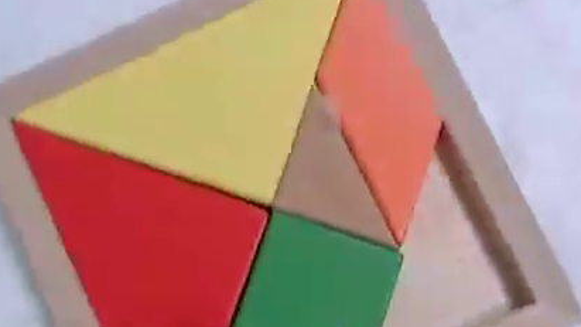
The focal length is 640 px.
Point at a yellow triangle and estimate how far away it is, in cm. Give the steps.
Pixel: (202, 98)
Opposite edges: (180, 35), (258, 201)
Span in pixels = √((258 - 180)² + (201 - 35)²) = 183 px
Actual span ≈ 4.5 cm
Distance = focal length × actual span / span in pixels = 640 × 4.5 / 183 = 15.7 cm
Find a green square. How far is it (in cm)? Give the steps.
Pixel: (315, 289)
Opposite edges: (251, 277), (384, 321)
Span in pixels = √((384 - 251)² + (321 - 277)²) = 140 px
Actual span ≈ 3.4 cm
Distance = focal length × actual span / span in pixels = 640 × 3.4 / 140 = 15.5 cm
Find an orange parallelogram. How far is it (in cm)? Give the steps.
Pixel: (379, 89)
Opposite edges: (339, 121), (425, 78)
Span in pixels = √((425 - 339)² + (121 - 78)²) = 96 px
Actual span ≈ 2.5 cm
Distance = focal length × actual span / span in pixels = 640 × 2.5 / 96 = 16.7 cm
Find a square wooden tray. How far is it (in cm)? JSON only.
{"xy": [549, 309], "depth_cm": 15.9}
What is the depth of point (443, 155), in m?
0.165
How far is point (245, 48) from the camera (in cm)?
15.8
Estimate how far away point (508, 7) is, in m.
0.165
